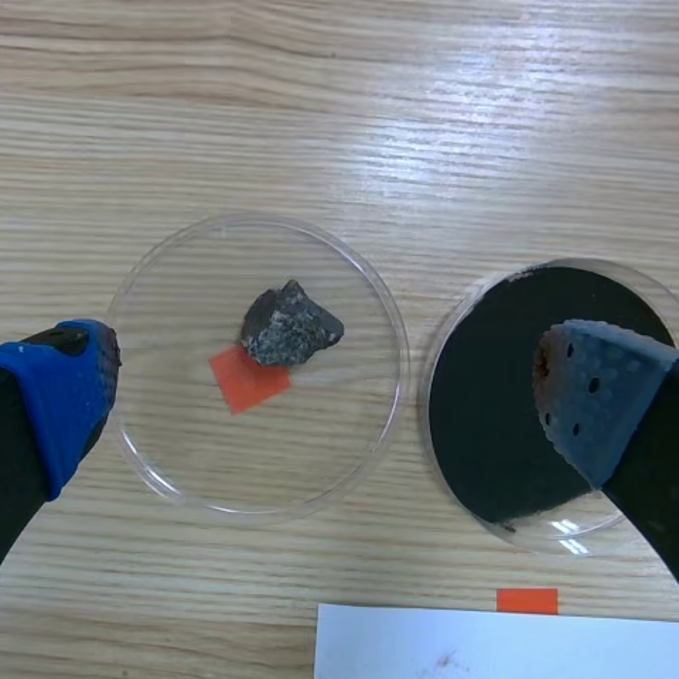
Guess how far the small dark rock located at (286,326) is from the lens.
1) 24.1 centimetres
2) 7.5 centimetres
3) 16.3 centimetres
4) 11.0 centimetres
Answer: 3) 16.3 centimetres
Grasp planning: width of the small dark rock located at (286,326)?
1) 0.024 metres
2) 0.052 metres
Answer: 1) 0.024 metres
